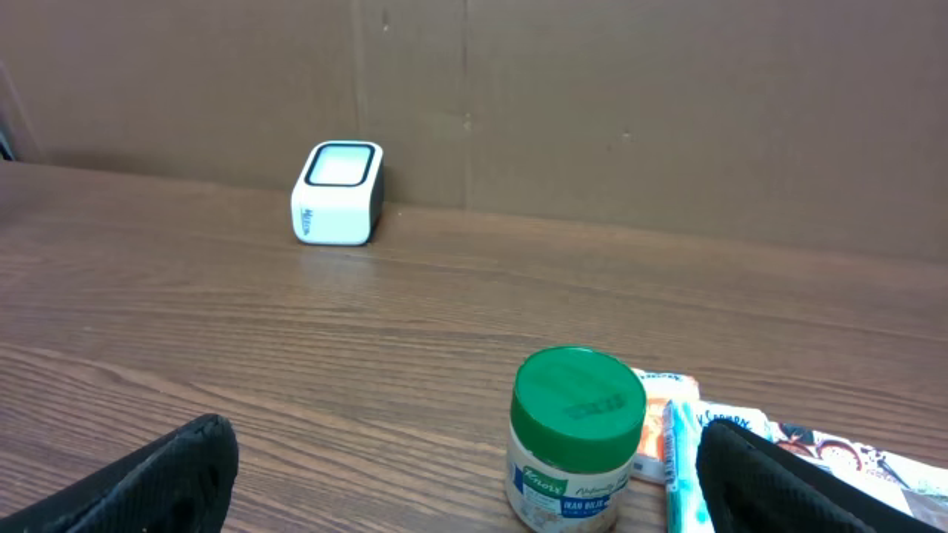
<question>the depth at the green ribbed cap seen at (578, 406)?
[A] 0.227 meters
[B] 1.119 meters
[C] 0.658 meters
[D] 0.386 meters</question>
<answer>[A] 0.227 meters</answer>
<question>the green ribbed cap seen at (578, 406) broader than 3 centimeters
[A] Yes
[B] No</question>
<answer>[A] Yes</answer>
